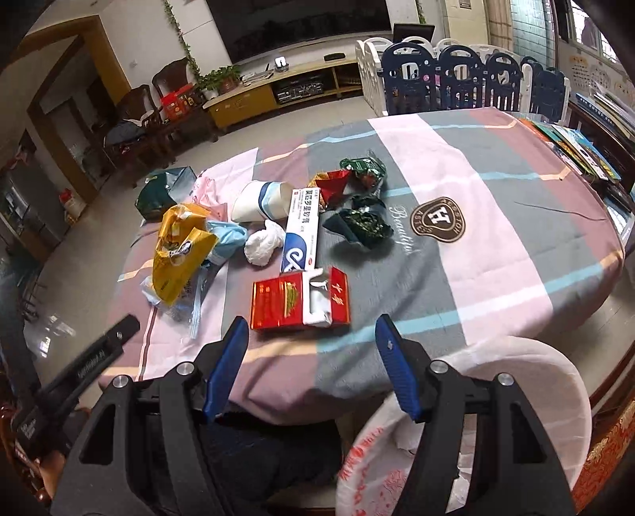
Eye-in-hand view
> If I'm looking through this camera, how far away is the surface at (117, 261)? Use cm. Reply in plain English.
The surface at (117, 261) lies at roughly 136.6 cm from the camera.
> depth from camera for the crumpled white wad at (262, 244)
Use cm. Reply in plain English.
The camera sees the crumpled white wad at (262, 244) at a depth of 30.2 cm.
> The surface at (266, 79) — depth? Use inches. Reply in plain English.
Seen from the camera, the surface at (266, 79) lies at a depth of 67.8 in.
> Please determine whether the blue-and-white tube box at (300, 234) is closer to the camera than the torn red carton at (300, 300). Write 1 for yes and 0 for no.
0
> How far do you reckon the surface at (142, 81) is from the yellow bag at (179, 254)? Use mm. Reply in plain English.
The Euclidean distance from the surface at (142, 81) to the yellow bag at (179, 254) measures 3082 mm.
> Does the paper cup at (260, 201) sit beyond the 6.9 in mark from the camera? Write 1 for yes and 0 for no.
1
